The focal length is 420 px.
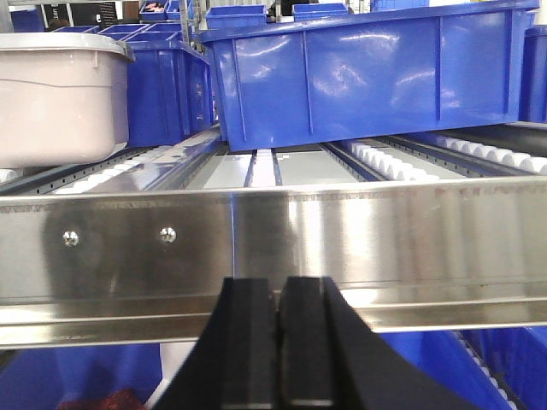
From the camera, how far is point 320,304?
0.320 feet

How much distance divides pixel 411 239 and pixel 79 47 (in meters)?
0.419

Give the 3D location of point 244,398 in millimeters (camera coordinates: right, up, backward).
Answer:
(-5, -33, -67)

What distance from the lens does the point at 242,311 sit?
0.305 feet

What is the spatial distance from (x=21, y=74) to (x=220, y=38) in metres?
0.243

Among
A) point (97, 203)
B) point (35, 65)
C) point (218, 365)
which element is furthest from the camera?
point (35, 65)

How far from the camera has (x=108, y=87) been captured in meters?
0.528

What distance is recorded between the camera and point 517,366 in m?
0.764

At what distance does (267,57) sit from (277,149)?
0.148m

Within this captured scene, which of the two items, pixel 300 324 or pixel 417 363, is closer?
pixel 300 324

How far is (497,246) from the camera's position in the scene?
0.778 ft

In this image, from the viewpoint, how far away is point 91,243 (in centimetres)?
23.7

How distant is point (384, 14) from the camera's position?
0.570 m

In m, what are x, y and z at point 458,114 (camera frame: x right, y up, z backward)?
(0.263, 0.111, -0.613)

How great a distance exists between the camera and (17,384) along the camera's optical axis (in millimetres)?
782

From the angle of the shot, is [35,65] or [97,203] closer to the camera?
[97,203]

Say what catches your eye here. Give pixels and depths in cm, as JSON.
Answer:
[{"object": "blue crate", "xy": [367, 72], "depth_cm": 59.7}]

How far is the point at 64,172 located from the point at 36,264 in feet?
1.044
